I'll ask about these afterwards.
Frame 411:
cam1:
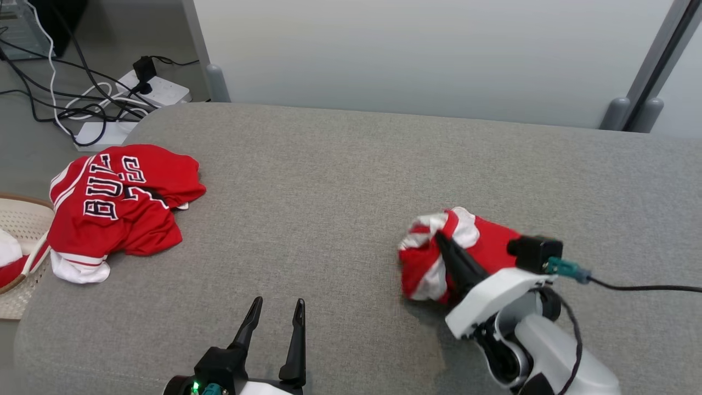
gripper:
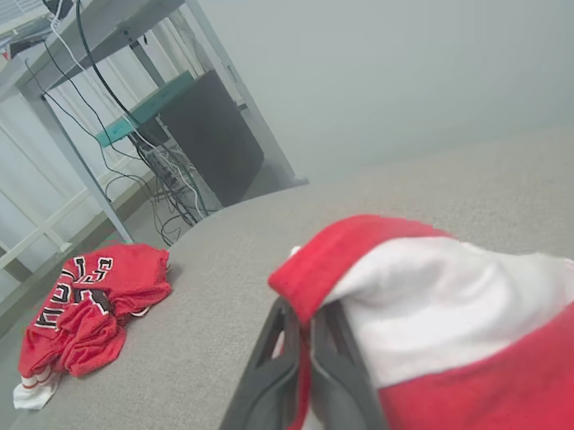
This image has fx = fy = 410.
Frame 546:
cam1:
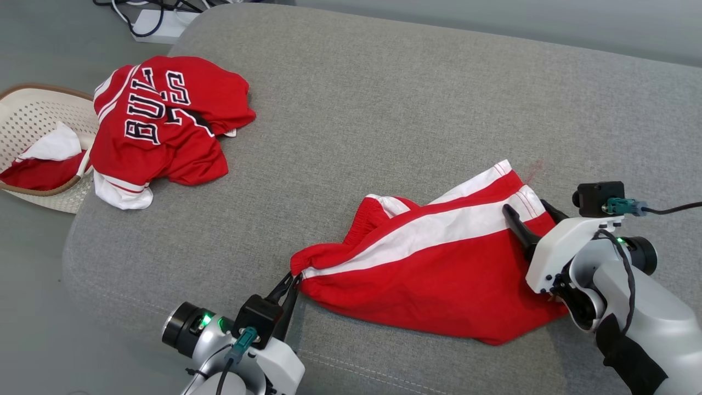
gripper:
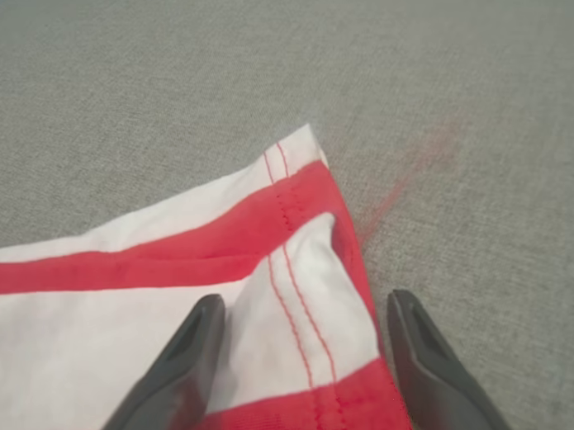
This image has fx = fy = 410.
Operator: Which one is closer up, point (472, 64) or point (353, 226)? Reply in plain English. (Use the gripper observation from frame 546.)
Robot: Going with point (353, 226).
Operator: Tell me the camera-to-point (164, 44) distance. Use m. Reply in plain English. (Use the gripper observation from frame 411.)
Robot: Depth: 2.98m.
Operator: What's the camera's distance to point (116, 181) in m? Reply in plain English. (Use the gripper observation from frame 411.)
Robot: I'd say 2.60m.
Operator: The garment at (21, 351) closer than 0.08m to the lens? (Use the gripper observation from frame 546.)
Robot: No.
